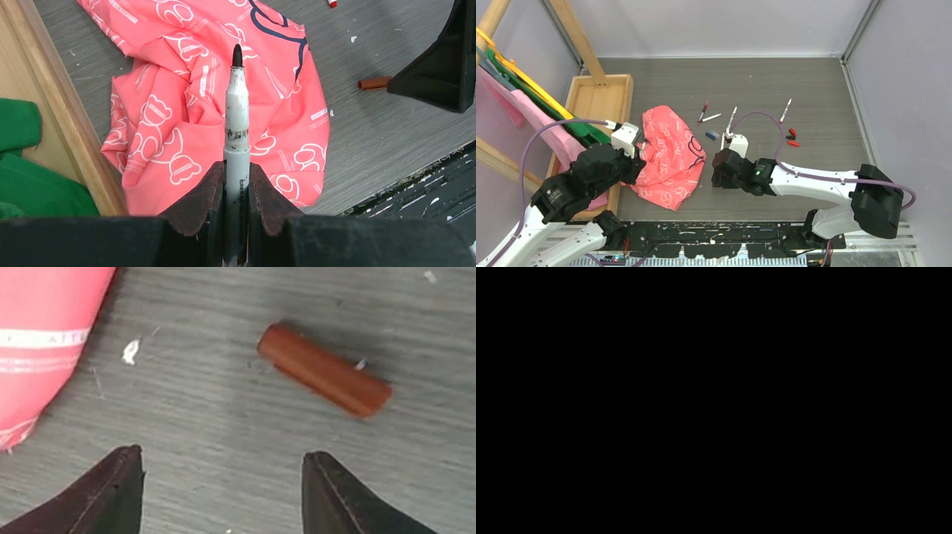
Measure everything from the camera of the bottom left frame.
Judging from the image, the dark red cap at 324,368 is about 4 cm long.
The distance from the camera to the dark red cap at 324,368 is 19 cm.
